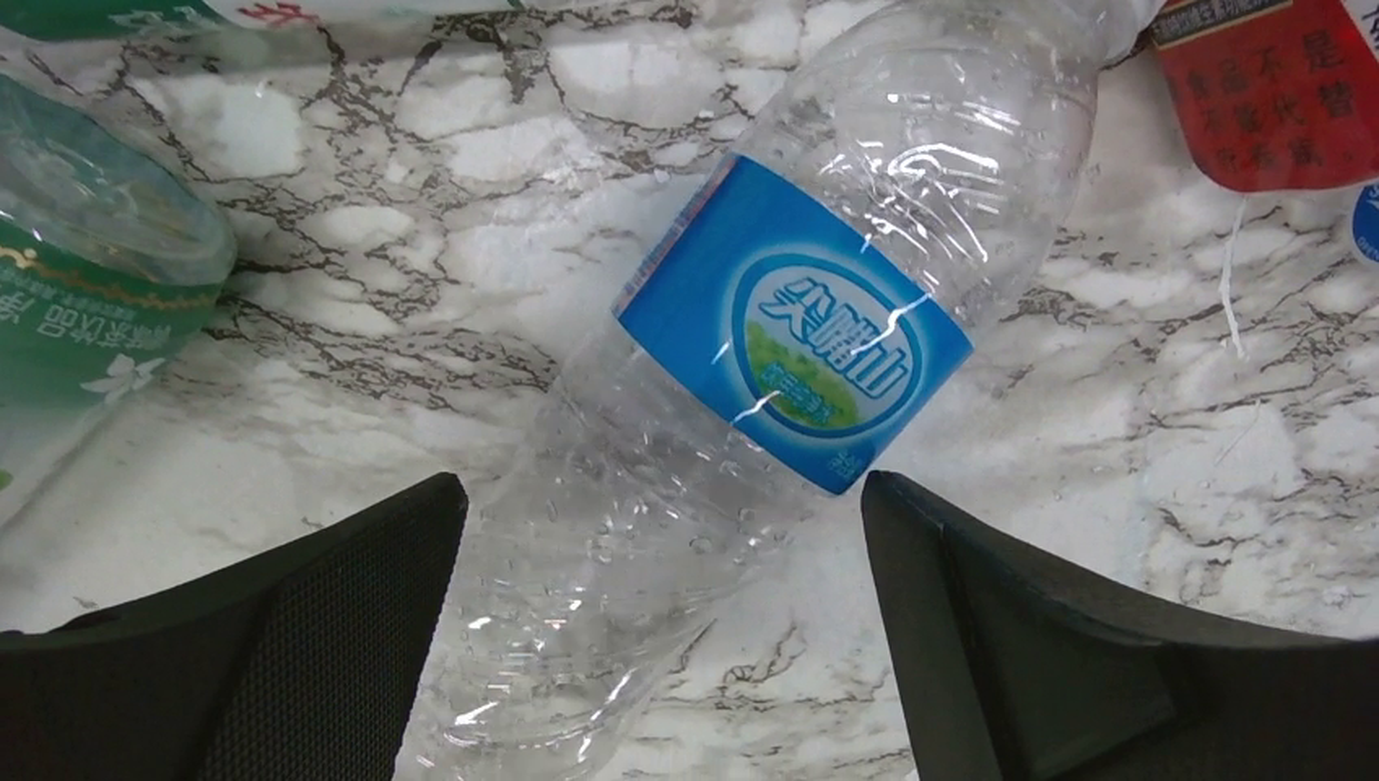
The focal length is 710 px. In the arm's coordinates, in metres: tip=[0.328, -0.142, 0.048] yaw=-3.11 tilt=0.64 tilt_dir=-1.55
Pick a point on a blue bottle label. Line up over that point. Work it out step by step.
Blue bottle label: pixel (778, 316)
Spot straight below the gripper: (665, 434)
Gap right in the picture ≈ 0.020 m
Gap up in the picture ≈ 0.039 m
Picture right, in the arm's axes = (cos(yaw), sin(yaw)) = (cos(-3.11), sin(-3.11)) = (-1.000, -0.032)
Picture up, in the arm's axes = (-sin(yaw), cos(yaw)) = (0.032, -1.000)
Move = gap right × picture right + gap up × picture up = 0.020 × (-1.000, -0.032) + 0.039 × (0.032, -1.000) = (-0.019, -0.040) m
New position = tip + move = (0.328, -0.142) + (-0.019, -0.040) = (0.309, -0.182) m
Length of the move = √((-0.019)² + (-0.040)²) = 0.044 m
Lined up to begin with (within 0.02 m)? 0.044 ≥ 0.02, so no
